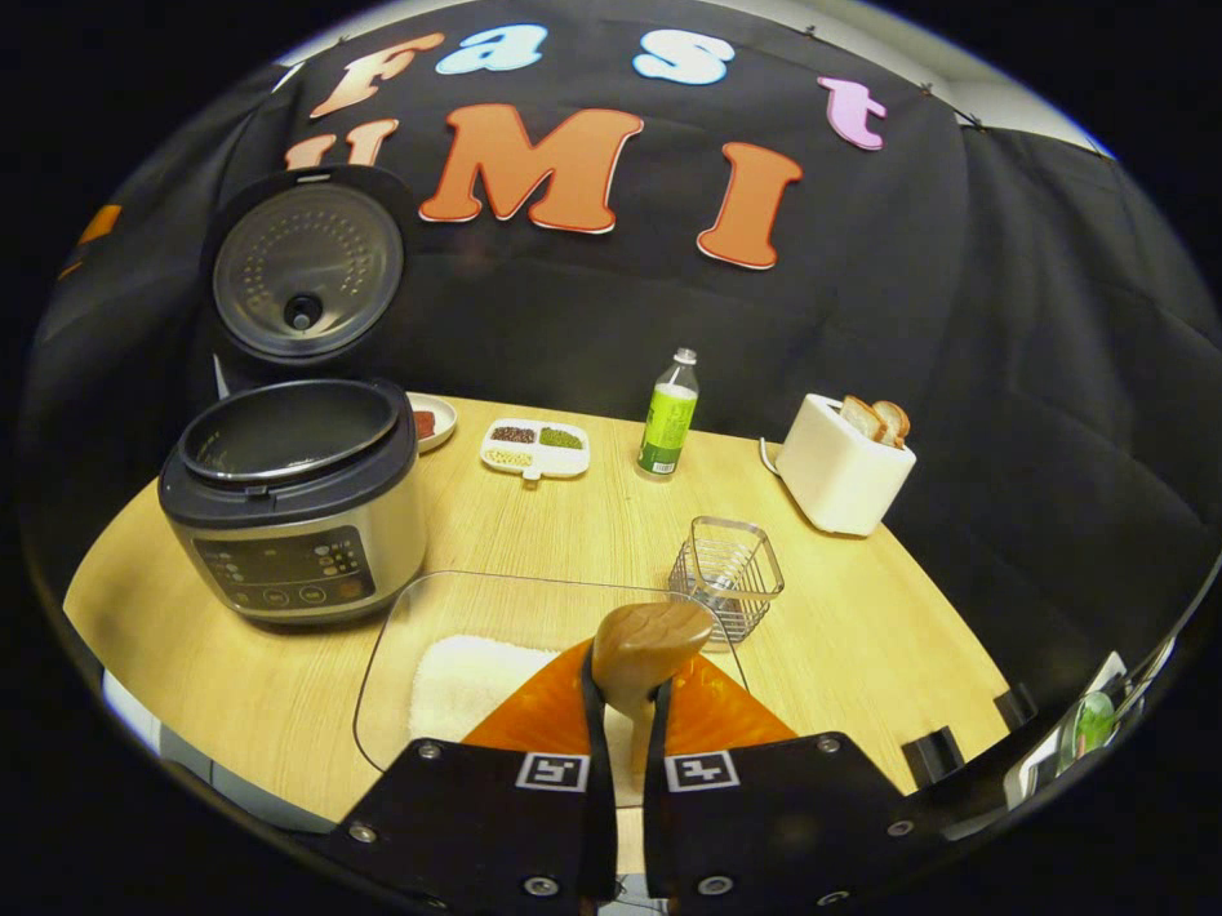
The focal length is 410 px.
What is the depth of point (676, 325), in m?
0.72
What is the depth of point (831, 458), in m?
0.51
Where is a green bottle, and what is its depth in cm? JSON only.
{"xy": [674, 401], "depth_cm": 52.7}
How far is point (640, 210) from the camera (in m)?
0.59
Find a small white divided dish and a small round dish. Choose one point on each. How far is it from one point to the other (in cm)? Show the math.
Small white divided dish: at (536, 459), depth ≈ 56.5 cm
Small round dish: at (427, 404), depth ≈ 66.9 cm
Gap across the image ≈ 25.2 cm
Depth gap = 66.9 - 56.5 = 10.4 cm
Straight-line distance = √(gap across the image² + depth gap²) = √(25.2² + 10.4²) = 27.3 cm
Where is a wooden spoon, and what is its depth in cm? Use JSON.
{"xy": [651, 634], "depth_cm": 10.5}
